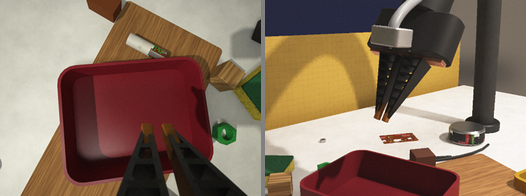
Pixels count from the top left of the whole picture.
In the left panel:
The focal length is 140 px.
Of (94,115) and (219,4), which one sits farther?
(219,4)

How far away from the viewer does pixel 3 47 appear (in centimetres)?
24.3

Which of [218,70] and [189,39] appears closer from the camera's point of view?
[218,70]

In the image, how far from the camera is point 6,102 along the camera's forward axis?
23.6cm

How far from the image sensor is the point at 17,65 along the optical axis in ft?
0.795

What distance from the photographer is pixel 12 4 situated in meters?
0.251

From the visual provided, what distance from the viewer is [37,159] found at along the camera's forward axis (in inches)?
9.13

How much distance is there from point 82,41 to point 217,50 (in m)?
0.249

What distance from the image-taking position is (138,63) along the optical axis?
8.19 inches

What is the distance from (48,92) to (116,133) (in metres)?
0.134

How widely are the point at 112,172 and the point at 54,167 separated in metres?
0.102

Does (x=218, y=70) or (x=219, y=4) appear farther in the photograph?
(x=219, y=4)

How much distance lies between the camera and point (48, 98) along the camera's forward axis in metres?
0.242

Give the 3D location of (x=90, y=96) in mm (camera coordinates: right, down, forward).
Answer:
(-67, -2, 243)

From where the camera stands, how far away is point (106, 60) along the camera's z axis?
0.254 metres

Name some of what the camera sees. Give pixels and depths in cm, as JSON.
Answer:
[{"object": "block", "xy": [225, 76], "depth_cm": 23.2}, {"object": "bin", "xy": [119, 110], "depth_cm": 24.5}, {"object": "battery", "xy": [145, 47], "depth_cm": 24.1}, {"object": "nut", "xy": [229, 135], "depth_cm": 25.2}]

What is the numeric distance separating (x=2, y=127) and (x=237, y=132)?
401 millimetres

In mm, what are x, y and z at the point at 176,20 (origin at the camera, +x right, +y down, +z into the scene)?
(88, -147, 272)
